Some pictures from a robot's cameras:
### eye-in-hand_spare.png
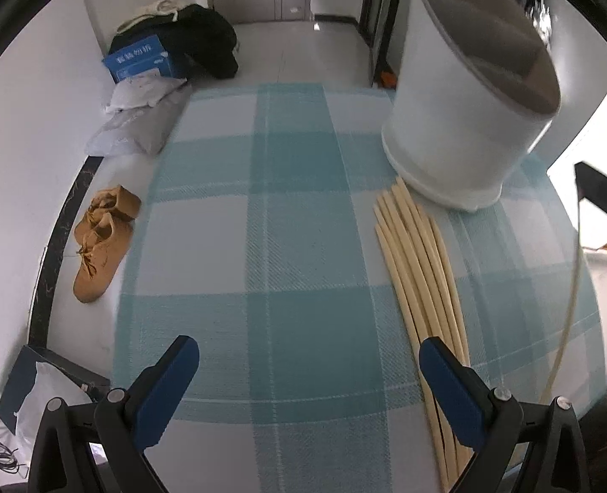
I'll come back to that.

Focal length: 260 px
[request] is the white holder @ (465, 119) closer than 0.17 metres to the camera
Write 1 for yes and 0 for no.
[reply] 1
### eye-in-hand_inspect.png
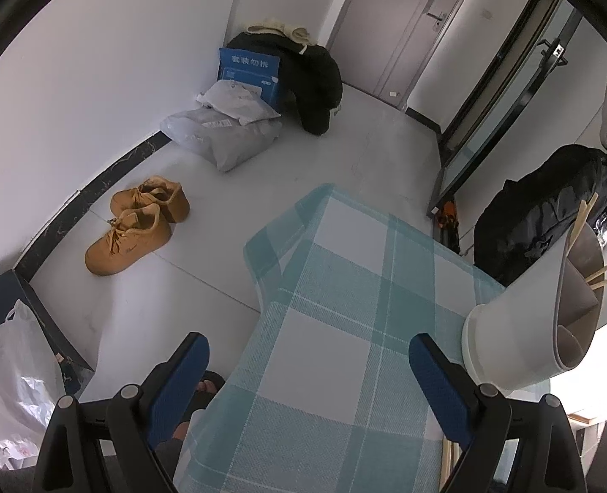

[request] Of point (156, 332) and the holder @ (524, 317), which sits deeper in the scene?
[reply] Ranking point (156, 332) and the holder @ (524, 317) by depth, the farther comes out as point (156, 332).
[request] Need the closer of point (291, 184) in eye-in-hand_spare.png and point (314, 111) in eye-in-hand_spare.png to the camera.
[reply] Between point (314, 111) in eye-in-hand_spare.png and point (291, 184) in eye-in-hand_spare.png, the nearer to the camera turns out to be point (291, 184) in eye-in-hand_spare.png.
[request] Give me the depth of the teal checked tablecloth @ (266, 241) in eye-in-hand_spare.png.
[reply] The range from the camera to the teal checked tablecloth @ (266, 241) in eye-in-hand_spare.png is 0.165 metres.
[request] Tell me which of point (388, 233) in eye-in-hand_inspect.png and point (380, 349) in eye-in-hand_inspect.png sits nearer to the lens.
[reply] From the camera's viewpoint, the closer of point (388, 233) in eye-in-hand_inspect.png and point (380, 349) in eye-in-hand_inspect.png is point (380, 349) in eye-in-hand_inspect.png.
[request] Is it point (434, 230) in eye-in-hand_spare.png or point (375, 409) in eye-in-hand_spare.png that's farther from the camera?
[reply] Given point (434, 230) in eye-in-hand_spare.png and point (375, 409) in eye-in-hand_spare.png, the farther one from the lens is point (434, 230) in eye-in-hand_spare.png.
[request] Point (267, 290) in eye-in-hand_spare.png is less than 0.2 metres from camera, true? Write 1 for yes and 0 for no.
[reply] 1
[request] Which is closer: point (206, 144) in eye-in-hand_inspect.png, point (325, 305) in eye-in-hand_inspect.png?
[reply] In the comparison between point (206, 144) in eye-in-hand_inspect.png and point (325, 305) in eye-in-hand_inspect.png, the closer to the camera is point (325, 305) in eye-in-hand_inspect.png.
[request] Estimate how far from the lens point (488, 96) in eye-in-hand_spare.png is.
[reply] The camera sees point (488, 96) in eye-in-hand_spare.png at a depth of 0.087 metres.
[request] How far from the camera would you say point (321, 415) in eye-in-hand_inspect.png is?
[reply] The estimated depth of point (321, 415) in eye-in-hand_inspect.png from the camera is 0.153 metres.
